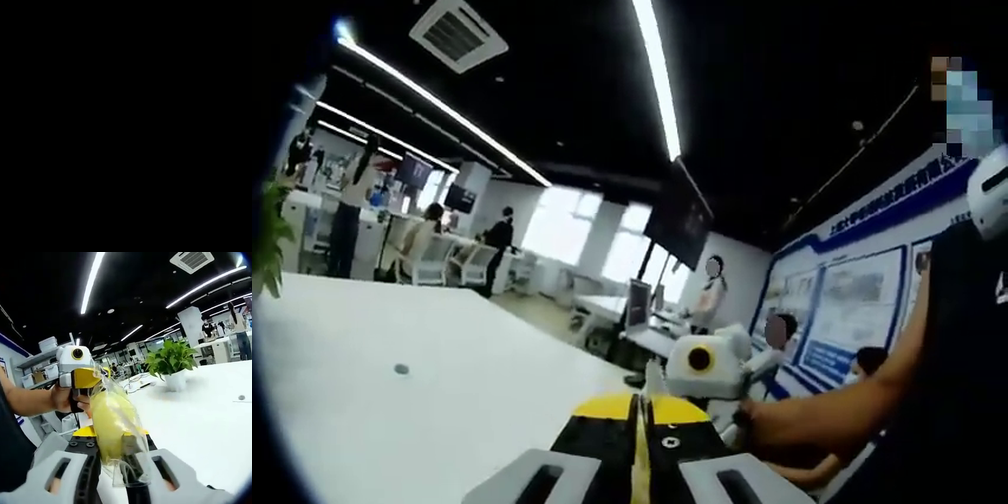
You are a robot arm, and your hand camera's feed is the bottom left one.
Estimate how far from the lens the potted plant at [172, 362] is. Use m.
0.55 m
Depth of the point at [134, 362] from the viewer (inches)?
209 in
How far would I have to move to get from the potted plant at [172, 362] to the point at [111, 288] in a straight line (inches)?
102 in
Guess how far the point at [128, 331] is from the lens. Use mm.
5145 mm
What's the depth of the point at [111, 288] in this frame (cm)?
199 cm
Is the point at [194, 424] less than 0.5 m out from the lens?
yes
